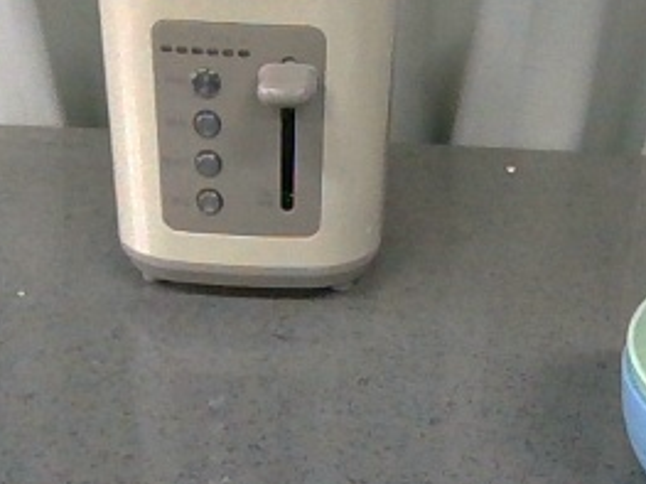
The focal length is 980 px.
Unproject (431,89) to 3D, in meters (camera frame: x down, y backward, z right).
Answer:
(-0.118, -0.796, 0.086)

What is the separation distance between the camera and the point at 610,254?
2.051 ft

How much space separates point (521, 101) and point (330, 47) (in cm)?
33.0

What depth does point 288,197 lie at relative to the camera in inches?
20.21

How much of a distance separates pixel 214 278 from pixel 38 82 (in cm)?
34.0

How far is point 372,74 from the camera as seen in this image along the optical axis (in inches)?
19.63

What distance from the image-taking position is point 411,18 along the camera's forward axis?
0.770 metres

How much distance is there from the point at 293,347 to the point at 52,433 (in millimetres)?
133

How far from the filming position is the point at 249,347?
1.665 ft

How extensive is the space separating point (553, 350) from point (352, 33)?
0.190 meters

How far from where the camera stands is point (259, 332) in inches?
20.53

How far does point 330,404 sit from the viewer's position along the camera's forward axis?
0.459 meters

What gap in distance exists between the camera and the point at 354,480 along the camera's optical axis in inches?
16.02

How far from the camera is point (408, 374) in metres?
0.486

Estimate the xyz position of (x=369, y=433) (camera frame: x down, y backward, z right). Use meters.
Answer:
(0.087, -0.438, 0.021)

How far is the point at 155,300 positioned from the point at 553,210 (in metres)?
0.298

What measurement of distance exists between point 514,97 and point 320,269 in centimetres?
30.9

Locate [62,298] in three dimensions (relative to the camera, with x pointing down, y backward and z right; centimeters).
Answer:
(3.3, -55.5, -14.6)
